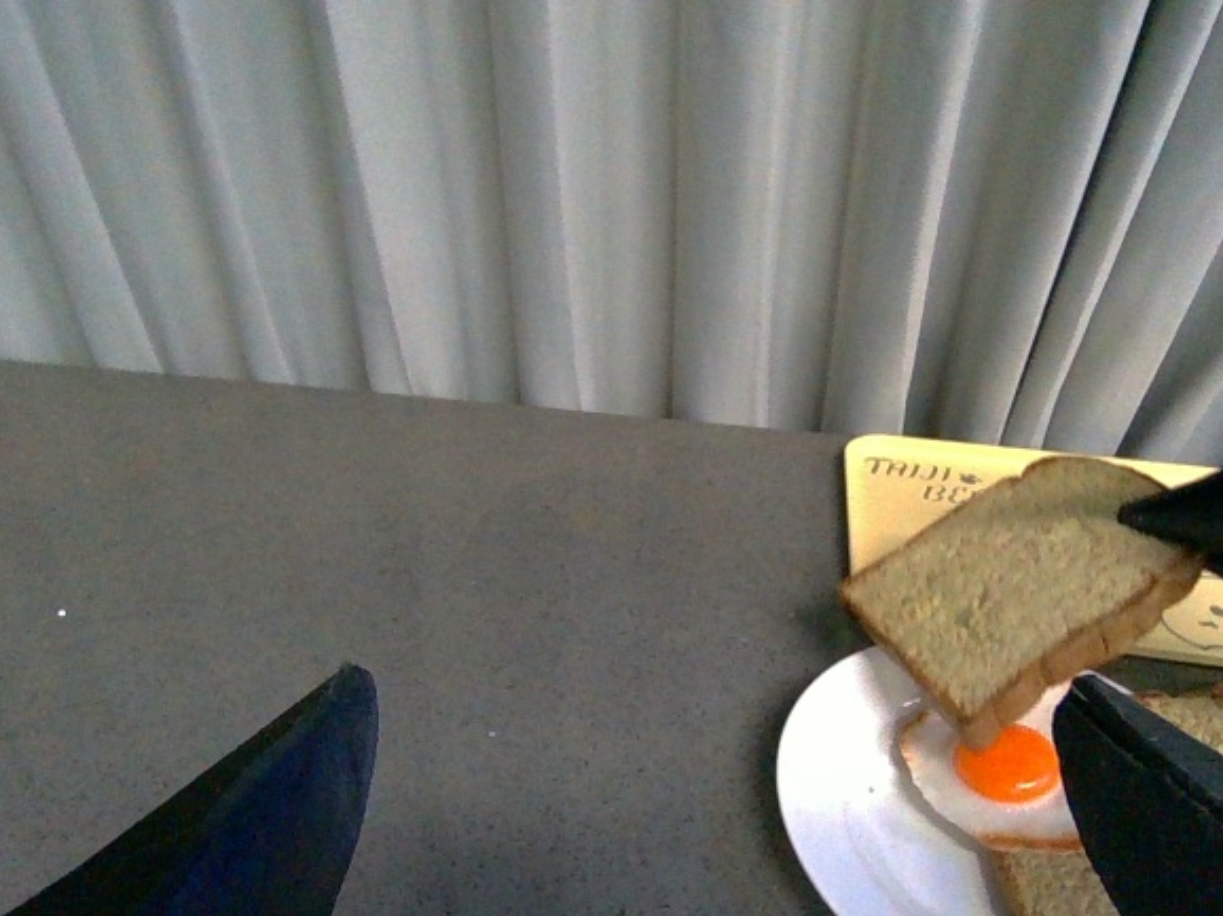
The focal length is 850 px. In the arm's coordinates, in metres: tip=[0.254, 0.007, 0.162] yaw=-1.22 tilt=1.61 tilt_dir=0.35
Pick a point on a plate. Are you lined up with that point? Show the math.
Plate: pixel (910, 889)
Going straight down, the gripper lands: below the image
Offset right in the image ~ 0.110 m
Offset up in the image ~ 0.150 m
Image right, in the arm's axes = (cos(yaw), sin(yaw)) = (cos(-1.22), sin(-1.22)) = (0.344, -0.939)
Image up, in the arm's axes = (-sin(yaw), cos(yaw)) = (0.939, 0.344)
Move = offset right * image right + offset up * image up = 0.110 * (0.344, -0.939) + 0.150 * (0.939, 0.344) = (0.179, -0.052) m
Goal = tip + move = (0.254, 0.007) + (0.179, -0.052) = (0.433, -0.045) m
Distance to move = sqrt(0.179**2 + (-0.052)**2) = 0.186 m
Lined up (within 0.02 m)? 0.186 >= 0.02, so no
